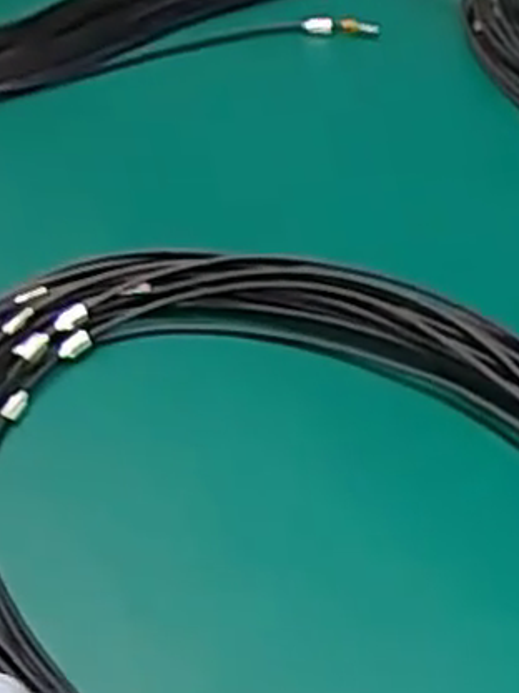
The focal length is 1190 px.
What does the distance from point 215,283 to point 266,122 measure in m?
0.252

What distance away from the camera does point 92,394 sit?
0.601 metres

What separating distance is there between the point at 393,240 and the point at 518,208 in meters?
0.100

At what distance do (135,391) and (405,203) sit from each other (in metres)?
0.307

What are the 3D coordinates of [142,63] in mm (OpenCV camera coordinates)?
(-78, -183, 814)

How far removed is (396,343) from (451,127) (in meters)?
0.263

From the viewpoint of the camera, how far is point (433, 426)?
559 mm

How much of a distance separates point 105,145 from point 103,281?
0.753 ft

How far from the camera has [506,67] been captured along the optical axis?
0.783 metres

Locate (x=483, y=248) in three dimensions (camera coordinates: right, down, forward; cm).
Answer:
(14.7, -6.3, 81.4)

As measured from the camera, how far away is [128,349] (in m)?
0.603

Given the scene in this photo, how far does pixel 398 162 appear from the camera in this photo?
2.713ft

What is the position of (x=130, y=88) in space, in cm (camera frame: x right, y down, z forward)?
(-8.6, -16.8, 81.7)

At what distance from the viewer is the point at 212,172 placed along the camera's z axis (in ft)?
2.754

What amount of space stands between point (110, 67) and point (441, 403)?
1.227 feet

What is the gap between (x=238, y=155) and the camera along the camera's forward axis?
2.760 feet

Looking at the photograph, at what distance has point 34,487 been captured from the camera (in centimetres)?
60.0

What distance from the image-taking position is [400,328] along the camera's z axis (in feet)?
1.900
